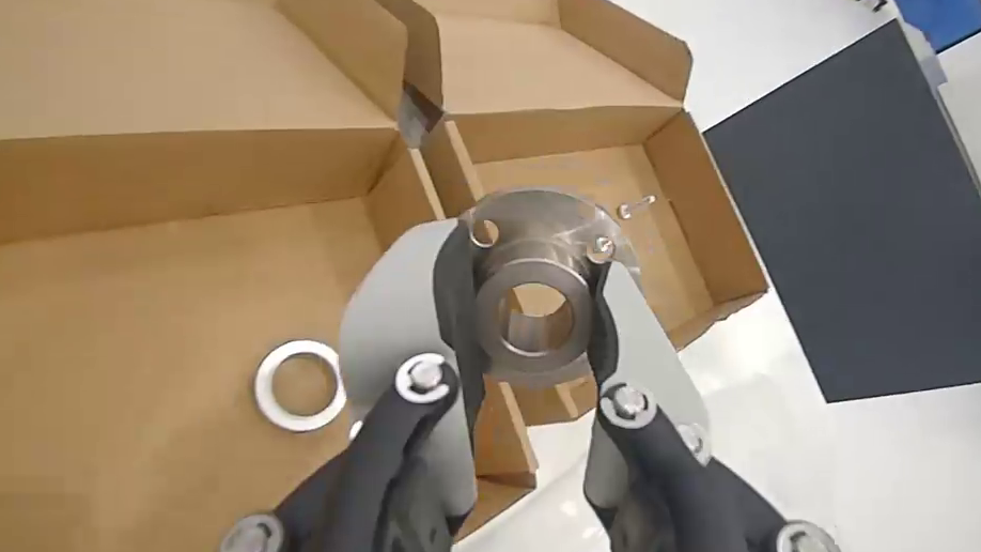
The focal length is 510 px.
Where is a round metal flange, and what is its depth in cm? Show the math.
Location: (275, 413)
Opposite edges: (289, 341), (307, 430)
Apparent span = sqrt((307 - 289)^2 + (430 - 341)^2) = 91 px
Actual span ≈ 4.9 cm
Depth = focal length * actual span / apparent span = 510 * 4.9 / 91 = 27.5 cm
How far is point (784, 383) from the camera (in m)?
0.619
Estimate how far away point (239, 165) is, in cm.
26.8
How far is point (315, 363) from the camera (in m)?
0.294
